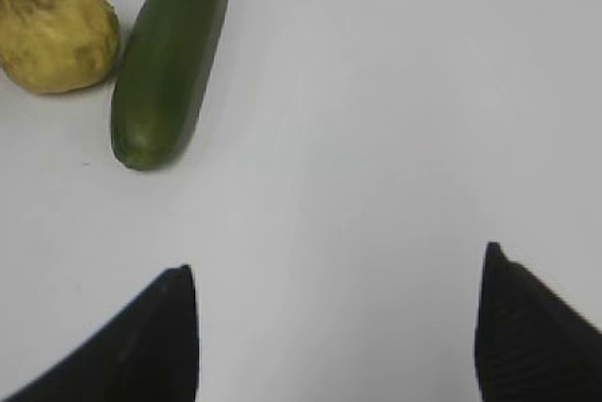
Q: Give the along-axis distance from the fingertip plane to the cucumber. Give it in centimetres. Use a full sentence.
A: Counting only the direction the gripper points, the cucumber is ahead of the jaw tips by 29.9 cm.
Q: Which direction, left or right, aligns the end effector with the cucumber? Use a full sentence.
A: In the photo, the cucumber is found to the left of the gripper.
